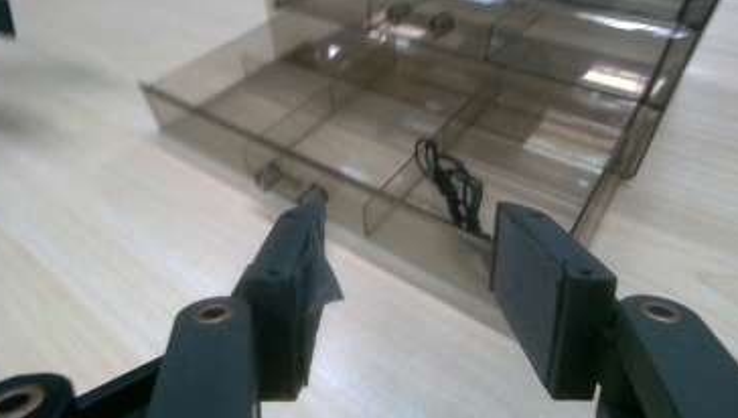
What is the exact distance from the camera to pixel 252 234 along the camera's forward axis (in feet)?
0.637

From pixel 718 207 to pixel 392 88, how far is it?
0.176m

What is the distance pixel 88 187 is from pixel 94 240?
0.138ft

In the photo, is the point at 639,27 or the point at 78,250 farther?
the point at 78,250

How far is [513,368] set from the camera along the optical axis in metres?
0.145

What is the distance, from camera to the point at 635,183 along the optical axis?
8.10 inches

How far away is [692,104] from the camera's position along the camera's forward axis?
25.1 centimetres

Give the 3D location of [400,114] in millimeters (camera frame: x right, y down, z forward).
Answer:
(18, -54, 252)

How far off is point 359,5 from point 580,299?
21.8 cm

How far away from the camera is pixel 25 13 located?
1.344 feet

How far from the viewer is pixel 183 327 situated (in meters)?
0.061

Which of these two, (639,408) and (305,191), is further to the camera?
(305,191)

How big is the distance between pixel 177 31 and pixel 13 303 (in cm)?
26.6

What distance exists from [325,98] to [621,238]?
0.176 meters

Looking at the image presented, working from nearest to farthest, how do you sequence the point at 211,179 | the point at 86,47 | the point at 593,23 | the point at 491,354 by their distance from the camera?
1. the point at 491,354
2. the point at 593,23
3. the point at 211,179
4. the point at 86,47

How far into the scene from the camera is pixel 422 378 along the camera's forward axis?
0.472 ft

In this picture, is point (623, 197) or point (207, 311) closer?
point (207, 311)

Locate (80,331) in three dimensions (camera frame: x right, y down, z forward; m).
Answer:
(-0.107, 0.045, 0.162)

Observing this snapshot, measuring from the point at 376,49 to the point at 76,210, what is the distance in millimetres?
183

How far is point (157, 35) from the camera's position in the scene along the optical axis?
0.358 metres

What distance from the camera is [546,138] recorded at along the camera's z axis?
0.753ft

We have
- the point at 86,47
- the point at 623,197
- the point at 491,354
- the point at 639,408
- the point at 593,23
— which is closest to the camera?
the point at 639,408

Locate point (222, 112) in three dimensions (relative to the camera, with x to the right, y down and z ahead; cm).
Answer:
(-8.9, -5.8, 26.5)
